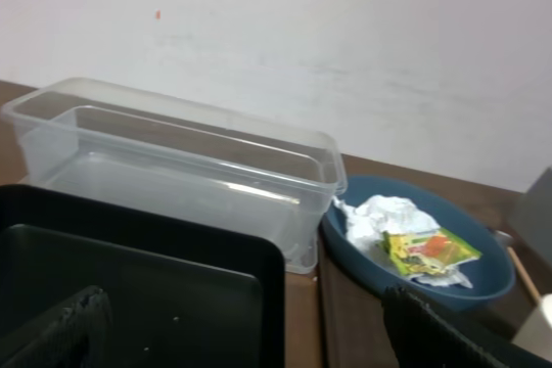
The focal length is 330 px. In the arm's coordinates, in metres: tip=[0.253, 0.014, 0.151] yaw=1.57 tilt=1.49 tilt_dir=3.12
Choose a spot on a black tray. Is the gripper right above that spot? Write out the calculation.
Black tray: pixel (34, 243)
Going straight down, the gripper lands: below the image
Gap right in the image ≈ -0.162 m
Gap up in the image ≈ 0.166 m
Image right, in the arm's axes = (cos(yaw), sin(yaw)) = (cos(1.57), sin(1.57)) = (0.001, 1.000)
Image up, in the arm's axes = (-sin(yaw), cos(yaw)) = (-1.000, 0.001)
Move = gap right × image right + gap up × image up = -0.162 × (0.001, 1.000) + 0.166 × (-1.000, 0.001) = (-0.166, -0.162) m
New position = tip + move = (0.253, 0.014) + (-0.166, -0.162) = (0.087, -0.148) m
Distance to move = √((-0.166)² + (-0.162)²) = 0.232 m
Lined up (within 0.02 m)? 0.232 ≥ 0.02, so no
